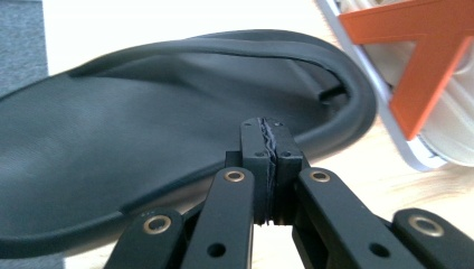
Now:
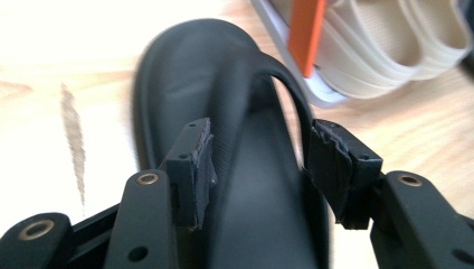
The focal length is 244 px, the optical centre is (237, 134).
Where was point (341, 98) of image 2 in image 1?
[442, 162]
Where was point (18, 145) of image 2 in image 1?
hidden
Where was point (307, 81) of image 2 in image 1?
[409, 144]
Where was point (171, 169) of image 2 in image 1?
on the gripper
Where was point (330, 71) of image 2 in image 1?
[435, 136]
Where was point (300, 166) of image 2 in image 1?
hidden
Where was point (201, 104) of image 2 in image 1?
hidden
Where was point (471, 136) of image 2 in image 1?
out of view
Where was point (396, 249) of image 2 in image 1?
on the gripper
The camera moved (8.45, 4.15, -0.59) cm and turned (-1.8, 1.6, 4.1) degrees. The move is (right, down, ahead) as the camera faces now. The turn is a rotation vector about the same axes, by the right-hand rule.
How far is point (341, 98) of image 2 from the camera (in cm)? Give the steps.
Match in image 1: (442, 162)
Lens distortion: small
Corrected for the turn = (442, 162) rotated by (1.8, -1.6, -4.1) degrees = (431, 140)
Disparity in x = 431 - 341 = 90 px
Pixels from centre = 431 - 237 = 194 px
Depth = (focal length * move right - pixels from centre * move ahead) / disparity = (244 * 8.45 - 194 * (-0.59)) / 90 = (2061.8 - (-114.46)) / 90 = 2176.26 / 90 = 24.2 cm
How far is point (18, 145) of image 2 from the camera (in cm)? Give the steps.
Match in image 1: hidden, so can't triangulate
Depth ~ 14.8 cm
